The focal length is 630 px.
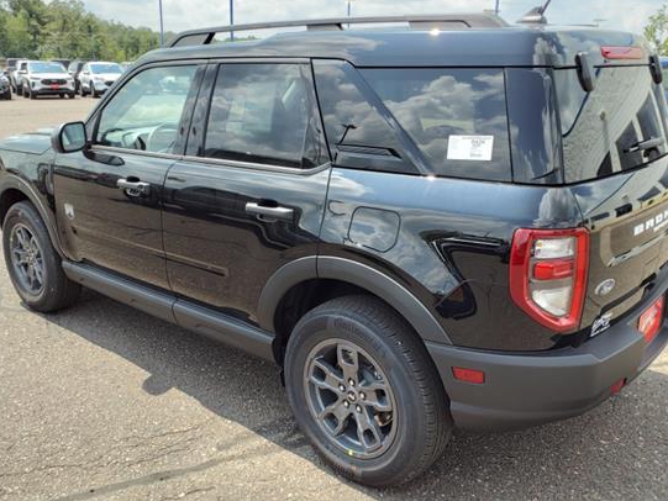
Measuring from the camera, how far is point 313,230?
2.58m

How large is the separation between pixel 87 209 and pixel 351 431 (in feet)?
7.00

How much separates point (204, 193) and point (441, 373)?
56.7 inches

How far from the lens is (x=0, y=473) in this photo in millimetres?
2806

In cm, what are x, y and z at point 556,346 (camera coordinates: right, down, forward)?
(77, 33, 216)

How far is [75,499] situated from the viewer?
8.64 feet

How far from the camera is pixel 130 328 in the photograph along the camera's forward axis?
4303 millimetres

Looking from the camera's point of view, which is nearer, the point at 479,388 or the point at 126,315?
the point at 479,388

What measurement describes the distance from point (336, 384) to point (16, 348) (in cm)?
239

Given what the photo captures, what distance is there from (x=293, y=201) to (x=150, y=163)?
3.65ft

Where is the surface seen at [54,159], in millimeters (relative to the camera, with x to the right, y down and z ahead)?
(-1773, -577, 4032)

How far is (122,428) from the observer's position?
313 centimetres

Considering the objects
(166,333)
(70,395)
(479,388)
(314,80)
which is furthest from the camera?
(166,333)

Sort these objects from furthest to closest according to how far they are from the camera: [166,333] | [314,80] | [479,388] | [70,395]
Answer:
[166,333] → [70,395] → [314,80] → [479,388]

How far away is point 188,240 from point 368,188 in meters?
1.15

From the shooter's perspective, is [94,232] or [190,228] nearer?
[190,228]

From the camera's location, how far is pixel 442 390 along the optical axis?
243cm

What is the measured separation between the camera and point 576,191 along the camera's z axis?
2.10m

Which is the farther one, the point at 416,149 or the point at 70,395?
the point at 70,395

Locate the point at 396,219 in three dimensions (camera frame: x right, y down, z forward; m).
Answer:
(0.23, -0.12, 2.33)

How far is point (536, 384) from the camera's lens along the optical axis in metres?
2.17

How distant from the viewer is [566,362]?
2.15 m

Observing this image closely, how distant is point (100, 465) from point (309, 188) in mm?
1564
